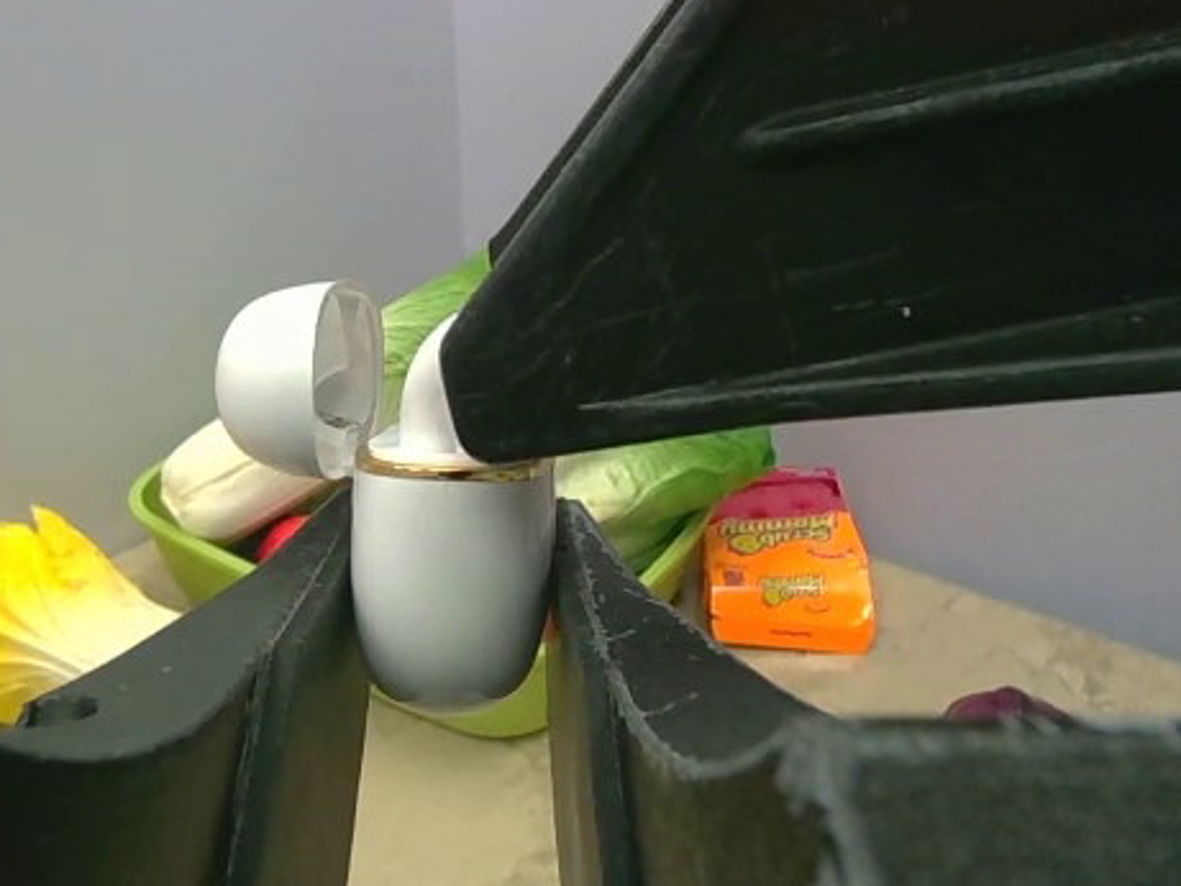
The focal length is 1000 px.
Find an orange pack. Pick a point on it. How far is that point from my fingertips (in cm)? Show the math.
Where the fingertips would meet: at (460, 527), depth ≈ 14.8 cm
Orange pack: at (787, 559), depth ≈ 65.1 cm
Forward = object depth − fingertip depth = 65.1 − 14.8 = 50.3 cm
Right of the fingertips ≈ 18.6 cm
Down from the fingertips ≈ 10.5 cm
Straight-line distance = √(forward² + right² + down²) = √(50.3² + 18.6² + 10.5²) = 54.6 cm
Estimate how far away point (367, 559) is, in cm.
10.7
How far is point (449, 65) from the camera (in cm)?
89.8
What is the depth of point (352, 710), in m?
0.11
